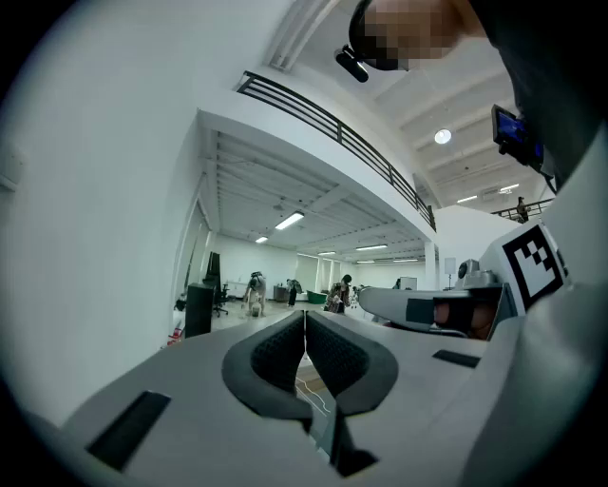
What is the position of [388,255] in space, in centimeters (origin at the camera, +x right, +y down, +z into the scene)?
(379.3, 55.3, 584.4)

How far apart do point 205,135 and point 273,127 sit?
75.4 cm

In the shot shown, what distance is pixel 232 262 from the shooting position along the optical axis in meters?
5.441

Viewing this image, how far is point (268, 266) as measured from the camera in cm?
607.2

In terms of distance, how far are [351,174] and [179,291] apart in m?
3.763

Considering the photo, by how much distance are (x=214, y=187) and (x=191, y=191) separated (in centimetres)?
96.9

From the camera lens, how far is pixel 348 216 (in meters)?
3.201

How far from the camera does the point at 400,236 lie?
4.036m

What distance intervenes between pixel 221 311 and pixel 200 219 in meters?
2.750

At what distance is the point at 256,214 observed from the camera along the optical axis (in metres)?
3.716

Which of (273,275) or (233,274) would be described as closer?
(233,274)

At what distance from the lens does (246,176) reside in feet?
7.179

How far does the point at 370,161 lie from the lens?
2.340 m

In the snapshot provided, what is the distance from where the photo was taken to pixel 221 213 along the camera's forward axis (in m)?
3.874

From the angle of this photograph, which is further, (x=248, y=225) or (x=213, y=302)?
(x=248, y=225)

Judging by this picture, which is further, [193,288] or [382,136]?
[382,136]

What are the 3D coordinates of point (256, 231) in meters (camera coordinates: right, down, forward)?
(-1.751, -0.426, 5.209)
